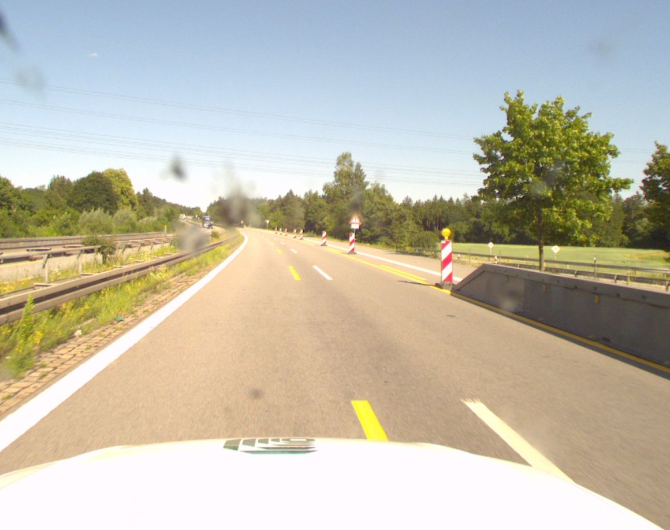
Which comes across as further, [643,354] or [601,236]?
[601,236]

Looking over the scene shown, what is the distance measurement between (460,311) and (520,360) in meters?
3.59

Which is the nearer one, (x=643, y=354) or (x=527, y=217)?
(x=643, y=354)

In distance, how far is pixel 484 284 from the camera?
12.1m

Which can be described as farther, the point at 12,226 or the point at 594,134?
the point at 12,226

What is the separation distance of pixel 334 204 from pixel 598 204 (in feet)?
177

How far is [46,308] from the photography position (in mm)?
7607

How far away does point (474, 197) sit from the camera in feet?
89.5

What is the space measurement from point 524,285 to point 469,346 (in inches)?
136

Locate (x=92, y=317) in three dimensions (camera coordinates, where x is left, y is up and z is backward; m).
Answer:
(3.93, -0.83, -8.67)

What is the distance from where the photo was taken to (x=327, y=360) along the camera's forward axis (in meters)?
6.45

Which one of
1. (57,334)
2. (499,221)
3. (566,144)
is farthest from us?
(499,221)

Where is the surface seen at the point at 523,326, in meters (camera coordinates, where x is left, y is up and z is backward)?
(-2.68, -0.85, -8.70)

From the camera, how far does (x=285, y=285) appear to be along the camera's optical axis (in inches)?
572

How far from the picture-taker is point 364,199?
2733 inches

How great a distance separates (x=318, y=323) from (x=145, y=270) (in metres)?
5.90

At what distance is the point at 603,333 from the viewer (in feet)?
26.1

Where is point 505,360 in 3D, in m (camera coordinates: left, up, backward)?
(-1.80, -1.01, -6.53)

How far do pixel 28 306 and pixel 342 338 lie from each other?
3981 mm

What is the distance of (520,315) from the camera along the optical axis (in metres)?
9.67

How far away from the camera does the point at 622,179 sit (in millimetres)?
24950

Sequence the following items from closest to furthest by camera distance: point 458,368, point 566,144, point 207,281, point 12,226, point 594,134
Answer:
point 458,368 < point 207,281 < point 594,134 < point 566,144 < point 12,226

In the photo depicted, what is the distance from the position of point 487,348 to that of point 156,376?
12.8 feet
